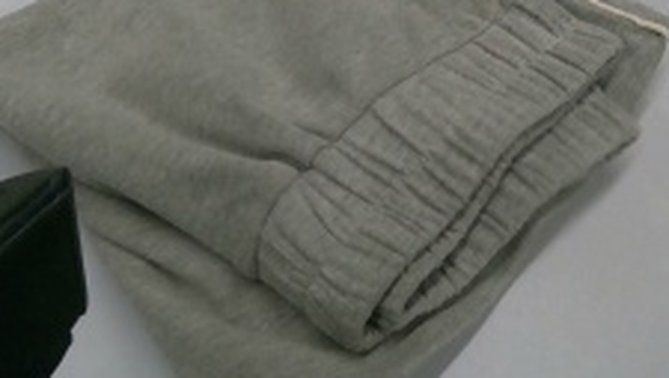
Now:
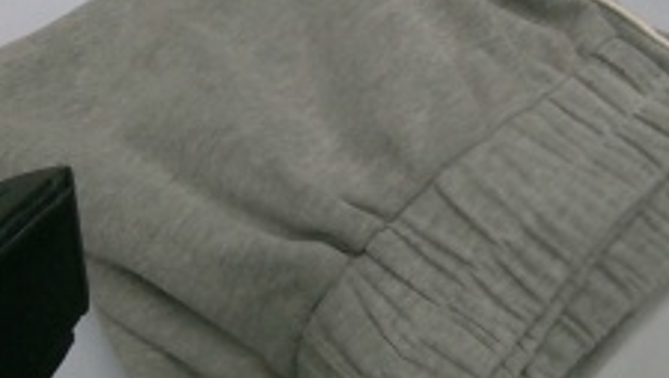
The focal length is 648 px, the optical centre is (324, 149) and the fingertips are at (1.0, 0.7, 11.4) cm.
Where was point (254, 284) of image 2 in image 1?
[218, 195]
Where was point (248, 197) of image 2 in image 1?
[213, 128]
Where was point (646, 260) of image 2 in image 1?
[553, 166]
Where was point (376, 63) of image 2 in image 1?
[321, 16]
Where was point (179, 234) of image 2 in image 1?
[154, 156]
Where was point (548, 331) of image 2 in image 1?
[470, 227]
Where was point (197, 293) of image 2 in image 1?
[171, 205]
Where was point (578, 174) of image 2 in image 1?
[493, 96]
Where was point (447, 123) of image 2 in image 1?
[382, 61]
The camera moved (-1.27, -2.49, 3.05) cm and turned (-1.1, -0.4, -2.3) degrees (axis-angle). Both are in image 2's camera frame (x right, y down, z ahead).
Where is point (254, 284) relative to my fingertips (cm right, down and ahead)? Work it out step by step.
Same point in image 1: (218, 195)
Lens distortion: small
Corrected for the turn = (218, 195) rotated by (1.1, 0.4, 2.3) degrees = (221, 178)
Parallax in y = 178 − 284 = -106 px
Pixels from centre = 178 − 149 = 29 px
Depth = (focal length × move down − pixels from centre × move ahead) ÷ parallax = (648 × (-2.49) − 29 × 3.05) ÷ (-106) = (-1613.52 − 88.45) ÷ (-106) = -1701.97 ÷ (-106) = 16.1 cm
Right of the camera = (x − centre x) × depth ÷ focal length = (254 − 324) × 16.1 ÷ 648 = -1.7 cm
Down from the camera = (y − centre y) × depth ÷ focal length = (284 − 149) × 16.1 ÷ 648 = 3.4 cm
Offset = (right, down, depth) − fingertips = (-1.7, 3.4, 16.1) − (1.0, 0.7, 11.4) = (-2.7, 2.7, 4.7) cm
If I closed now, would that point be between the fingertips? no
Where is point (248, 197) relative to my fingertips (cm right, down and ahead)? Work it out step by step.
Same point in image 1: (213, 128)
Lens distortion: small
Corrected for the turn = (213, 128) rotated by (1.1, 0.4, 2.3) degrees = (219, 111)
Parallax in y = 111 − 197 = -86 px
Pixels from centre = 111 − 149 = -38 px
Depth = (focal length × move down − pixels from centre × move ahead) ÷ parallax = (648 × (-2.49) − (-38) × 3.05) ÷ (-86) = (-1613.52 − (-115.9)) ÷ (-86) = -1497.62 ÷ (-86) = 17.4 cm
Right of the camera = (x − centre x) × depth ÷ focal length = (248 − 324) × 17.4 ÷ 648 = -2.0 cm
Down from the camera = (y − centre y) × depth ÷ focal length = (197 − 149) × 17.4 ÷ 648 = 1.3 cm
Offset = (right, down, depth) − fingertips = (-2.0, 1.3, 17.4) − (1.0, 0.7, 11.4) = (-3.0, 0.6, 6.0) cm
If I closed now, would that point be between the fingertips? no
